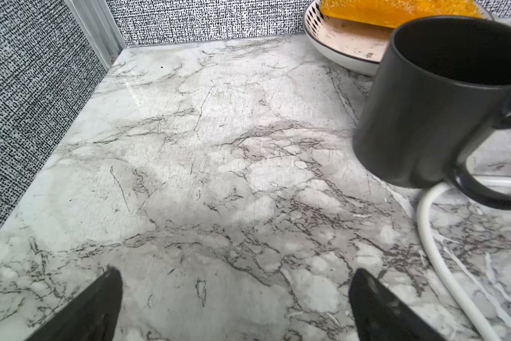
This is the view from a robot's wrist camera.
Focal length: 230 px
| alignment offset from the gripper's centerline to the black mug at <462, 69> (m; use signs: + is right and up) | (0.17, 0.06) |
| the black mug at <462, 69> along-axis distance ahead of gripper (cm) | 12 |
